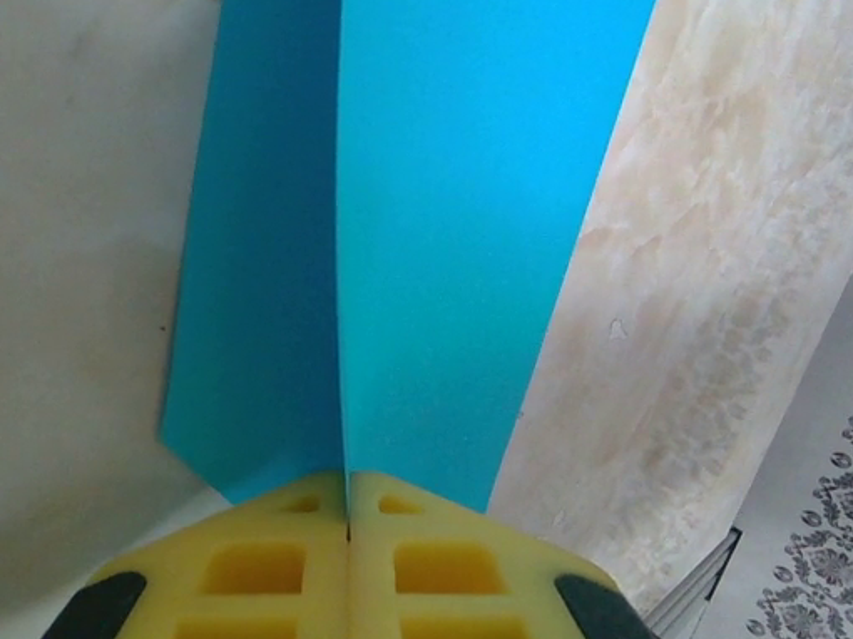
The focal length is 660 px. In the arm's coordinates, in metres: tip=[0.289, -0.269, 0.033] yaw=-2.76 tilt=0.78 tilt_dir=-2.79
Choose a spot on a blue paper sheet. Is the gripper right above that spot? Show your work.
Blue paper sheet: pixel (455, 193)
Going straight down, the gripper lands at: (266, 439)
Error right in the picture ≈ 0.035 m
Error up in the picture ≈ 0.036 m
Picture right, in the arm's axes = (cos(yaw), sin(yaw)) = (cos(-2.76), sin(-2.76)) = (-0.928, -0.372)
Picture up, in the arm's axes = (-sin(yaw), cos(yaw)) = (0.372, -0.928)
Move = error right · picture right + error up · picture up = 0.035 · (-0.928, -0.372) + 0.036 · (0.372, -0.928) = (-0.019, -0.046) m
New position = tip + move = (0.289, -0.269) + (-0.019, -0.046) = (0.270, -0.315) m
Length of the move = √((-0.019)² + (-0.046)²) = 0.050 m
Lined up (within 0.02 m)? 0.050 ≥ 0.02, so no
